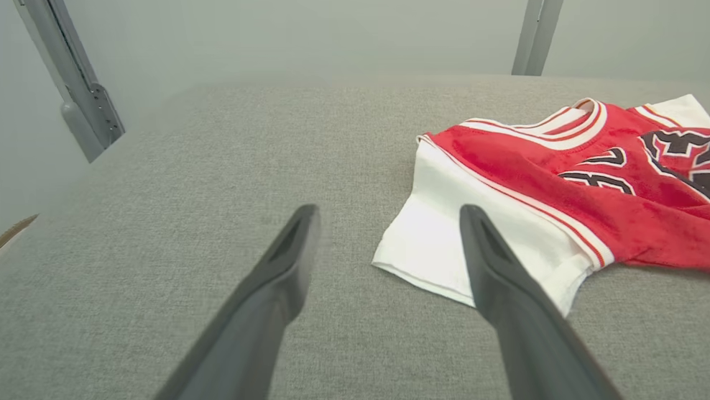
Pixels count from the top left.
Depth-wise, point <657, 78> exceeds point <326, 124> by 40.2 cm.
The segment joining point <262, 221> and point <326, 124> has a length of 14.6 cm.
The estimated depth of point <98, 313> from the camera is 21.9 cm.
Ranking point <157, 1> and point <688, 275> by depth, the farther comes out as point <157, 1>.
